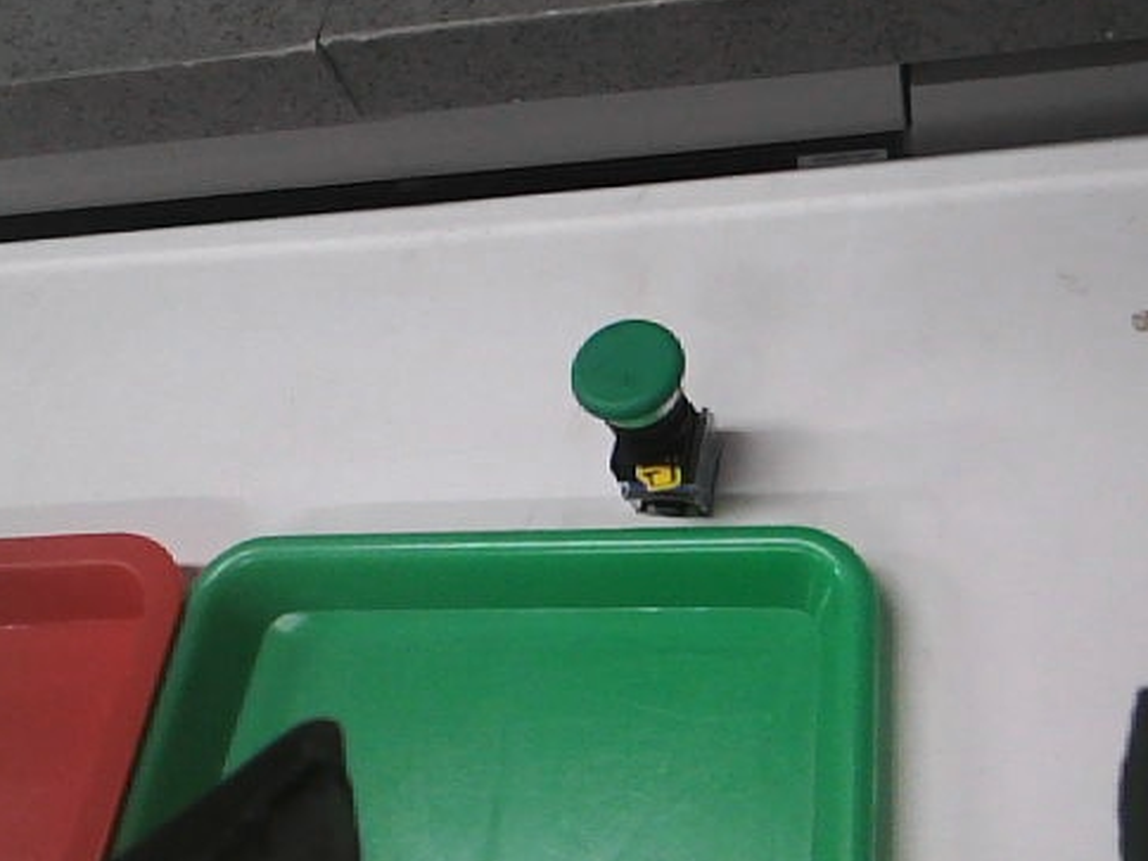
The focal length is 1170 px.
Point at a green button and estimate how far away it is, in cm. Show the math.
Position in the image: (629, 364)
Edge pixels: (593, 414), (662, 327)
Apparent size = √((662 − 593)² + (414 − 327)²) = 111 px
True size ≈ 3.7 cm
Distance from the camera = focal length × true size / apparent size = 1170 × 3.7 / 111 = 39.0 cm
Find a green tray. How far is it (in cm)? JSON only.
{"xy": [608, 726], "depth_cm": 39.7}
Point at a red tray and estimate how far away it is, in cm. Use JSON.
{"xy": [77, 613], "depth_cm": 45.6}
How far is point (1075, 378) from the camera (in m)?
0.431
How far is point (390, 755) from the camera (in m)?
0.406
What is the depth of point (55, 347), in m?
0.542
